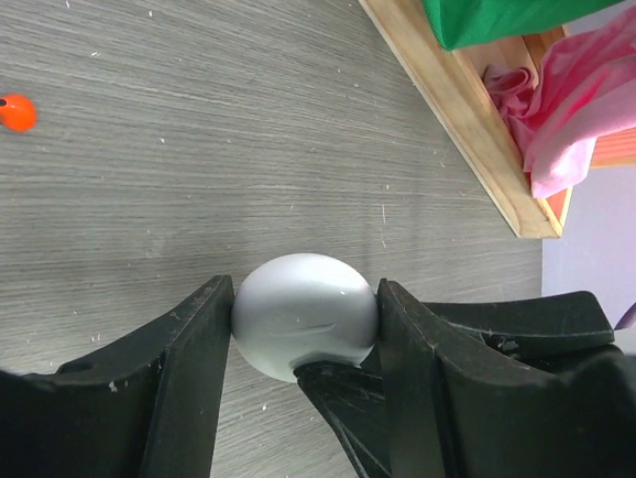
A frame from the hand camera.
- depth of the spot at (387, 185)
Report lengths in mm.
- around 388 mm
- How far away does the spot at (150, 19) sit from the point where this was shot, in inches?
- around 9.4 in
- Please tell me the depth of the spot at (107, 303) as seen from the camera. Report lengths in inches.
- around 8.9 in
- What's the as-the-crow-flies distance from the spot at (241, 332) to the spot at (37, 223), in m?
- around 0.134 m
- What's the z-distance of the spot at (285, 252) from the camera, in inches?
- around 12.1 in
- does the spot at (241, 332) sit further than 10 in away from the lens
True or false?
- false
